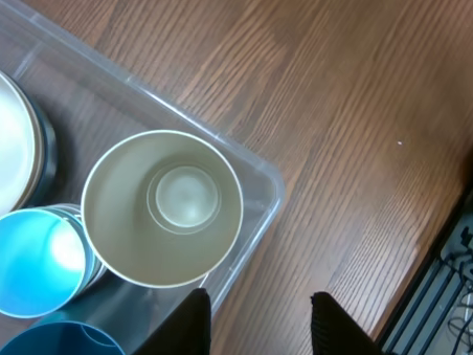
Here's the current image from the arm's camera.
To set a cup down as far from the container at <102, 107> as possible, which side of the image should it go on, left or right?
Answer:
Right
If the aim is to nudge the beige paper cup at <162, 194> so it ends up further from the light blue cup at <29, 267>, should the gripper contact the beige paper cup at <162, 194> on its right or left side from the camera's perspective?
Answer:
Left
Which of the beige paper cup at <162, 194> or the light blue cup at <29, 267> would a wiper moving upward from the image's bottom border reach sooner?
Answer:
The light blue cup
Is the beige paper cup at <162, 194>'s center x pixel coordinate less than the light blue cup at <29, 267>'s?
Answer:
No
